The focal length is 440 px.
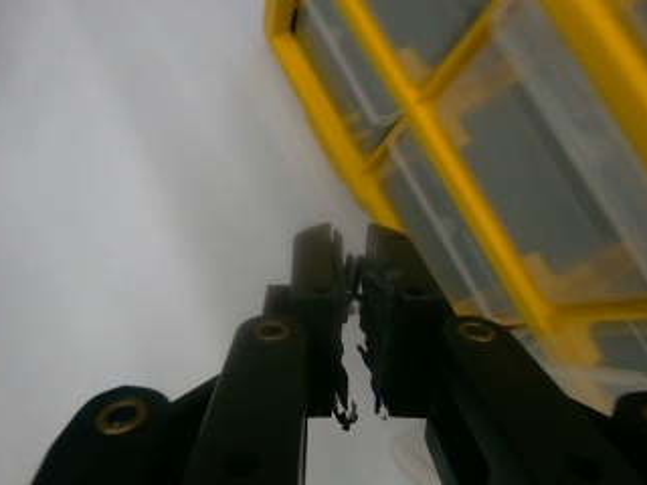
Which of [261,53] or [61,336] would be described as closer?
[61,336]

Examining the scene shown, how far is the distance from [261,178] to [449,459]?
0.28 meters

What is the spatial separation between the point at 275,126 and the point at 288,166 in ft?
0.11

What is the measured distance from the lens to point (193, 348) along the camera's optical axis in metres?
0.29

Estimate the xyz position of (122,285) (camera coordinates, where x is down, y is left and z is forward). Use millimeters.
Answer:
(29, 135, 289)

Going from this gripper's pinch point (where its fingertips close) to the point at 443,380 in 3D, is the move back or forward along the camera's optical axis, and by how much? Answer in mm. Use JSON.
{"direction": "back", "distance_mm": 38}

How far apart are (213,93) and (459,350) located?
31.0cm

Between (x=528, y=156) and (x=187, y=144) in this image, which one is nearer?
(x=528, y=156)

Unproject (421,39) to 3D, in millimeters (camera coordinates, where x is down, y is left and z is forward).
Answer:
(-92, -44, 201)

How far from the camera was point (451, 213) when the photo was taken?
23.1 cm

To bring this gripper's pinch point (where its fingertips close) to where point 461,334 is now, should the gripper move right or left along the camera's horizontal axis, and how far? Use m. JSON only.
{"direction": "right", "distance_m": 0.019}

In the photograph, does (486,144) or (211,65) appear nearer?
(486,144)

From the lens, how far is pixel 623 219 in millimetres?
142

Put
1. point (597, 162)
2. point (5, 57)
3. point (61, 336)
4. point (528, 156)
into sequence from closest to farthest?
point (597, 162) → point (528, 156) → point (61, 336) → point (5, 57)

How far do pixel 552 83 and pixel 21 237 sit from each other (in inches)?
12.25

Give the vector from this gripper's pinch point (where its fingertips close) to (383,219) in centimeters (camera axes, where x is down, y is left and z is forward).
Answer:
(-2.3, -3.8, 19.9)

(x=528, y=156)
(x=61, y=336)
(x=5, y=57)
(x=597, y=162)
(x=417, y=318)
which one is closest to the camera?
(x=417, y=318)

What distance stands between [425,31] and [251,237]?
17.7cm

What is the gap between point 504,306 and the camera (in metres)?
0.23

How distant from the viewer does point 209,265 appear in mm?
303

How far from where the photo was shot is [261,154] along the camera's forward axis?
1.075 ft

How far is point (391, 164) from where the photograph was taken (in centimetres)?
27.9

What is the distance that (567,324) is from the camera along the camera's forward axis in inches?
7.98

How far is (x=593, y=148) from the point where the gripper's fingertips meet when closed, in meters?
0.09

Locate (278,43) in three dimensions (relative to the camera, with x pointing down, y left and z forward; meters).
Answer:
(-0.147, 0.034, 0.323)

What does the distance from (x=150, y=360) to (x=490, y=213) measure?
0.23 meters

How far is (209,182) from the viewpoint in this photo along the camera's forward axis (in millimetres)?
315
